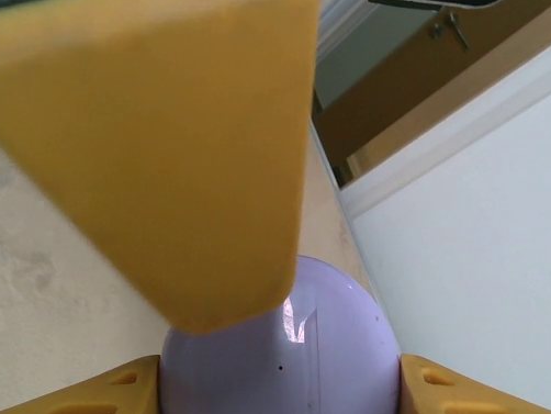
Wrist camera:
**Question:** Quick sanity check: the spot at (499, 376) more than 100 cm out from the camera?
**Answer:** nope

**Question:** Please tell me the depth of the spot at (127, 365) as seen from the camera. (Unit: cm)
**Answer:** 8.6 cm

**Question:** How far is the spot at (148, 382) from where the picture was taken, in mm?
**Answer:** 79 mm

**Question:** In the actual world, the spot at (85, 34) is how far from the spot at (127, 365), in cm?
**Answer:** 6.9 cm

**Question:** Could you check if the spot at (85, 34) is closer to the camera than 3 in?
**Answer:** yep

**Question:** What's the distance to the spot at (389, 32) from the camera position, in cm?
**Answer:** 262.3 cm

